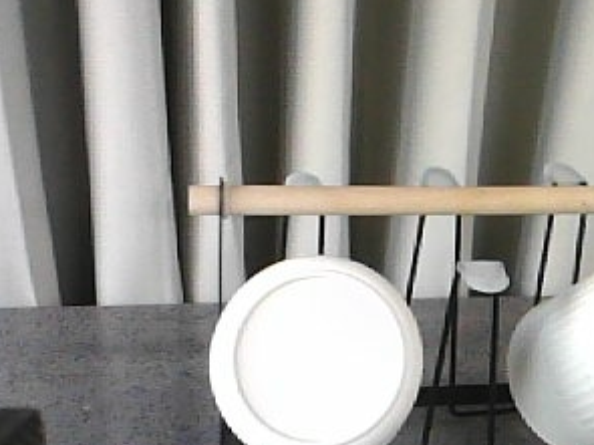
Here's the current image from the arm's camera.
the spot at x=164, y=45 camera range:
25 inches
the spot at x=47, y=429 depth estimate:
23 inches
camera depth of the spot at x=266, y=51:
24 inches
